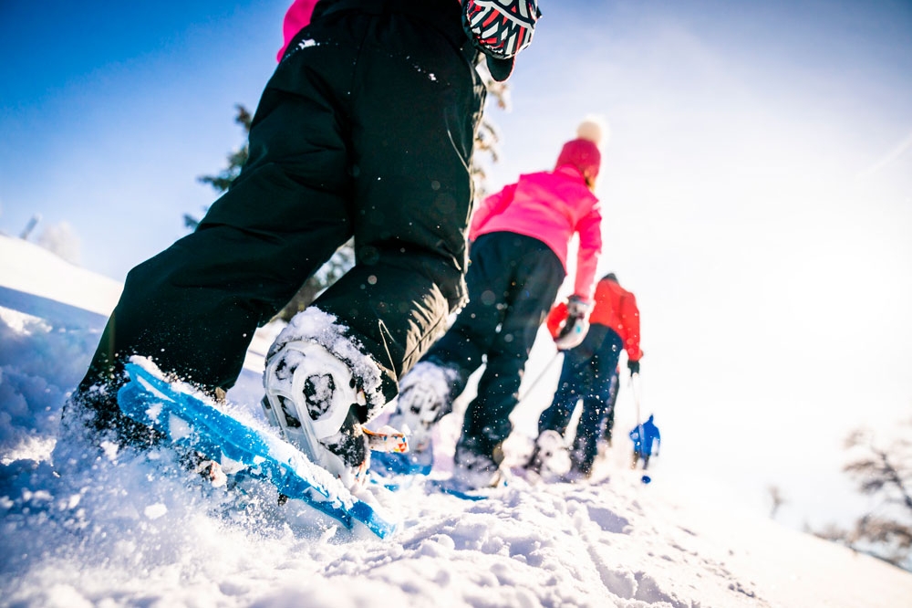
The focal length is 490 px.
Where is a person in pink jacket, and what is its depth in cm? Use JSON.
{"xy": [506, 307], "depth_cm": 211.0}
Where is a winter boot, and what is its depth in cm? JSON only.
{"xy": [317, 407], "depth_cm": 91.8}
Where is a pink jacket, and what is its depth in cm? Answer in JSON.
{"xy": [549, 218], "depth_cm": 213.8}
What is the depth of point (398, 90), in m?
1.02
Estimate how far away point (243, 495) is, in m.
0.91
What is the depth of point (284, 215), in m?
0.98
